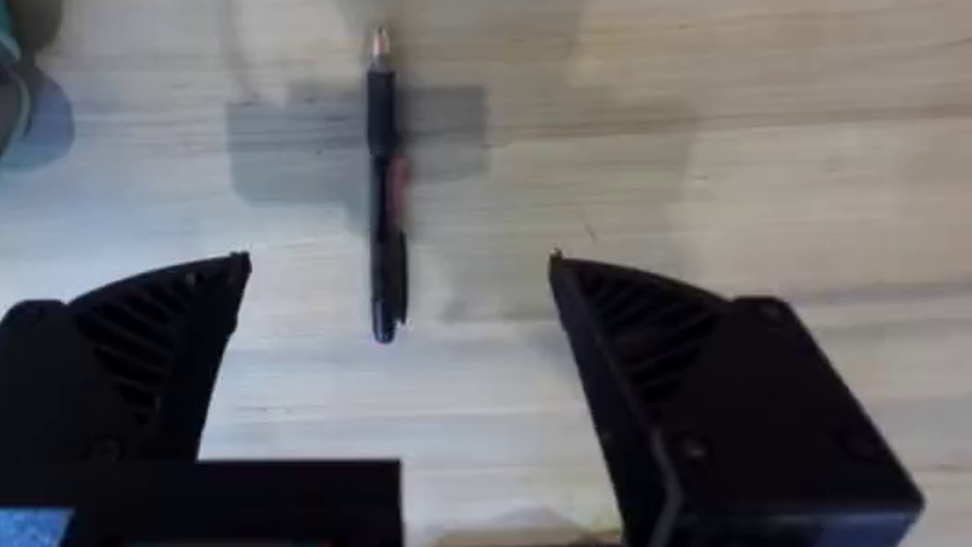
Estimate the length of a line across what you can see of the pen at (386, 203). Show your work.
Actual span ~ 14.2 cm
Opposite edges: (382, 28), (390, 341)
Apparent span = sqrt((390 - 382)**2 + (341 - 28)**2) = 313 px
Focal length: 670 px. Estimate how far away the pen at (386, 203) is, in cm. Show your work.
Depth = focal length * actual span / apparent span = 670 * 14.2 / 313 = 30.4 cm
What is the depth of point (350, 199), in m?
0.294
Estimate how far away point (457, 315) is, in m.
0.320
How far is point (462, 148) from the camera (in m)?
0.284
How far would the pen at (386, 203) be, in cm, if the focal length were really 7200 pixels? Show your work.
Depth = focal length * actual span / apparent span = 7200 * 14.2 / 313 = 326.6 cm
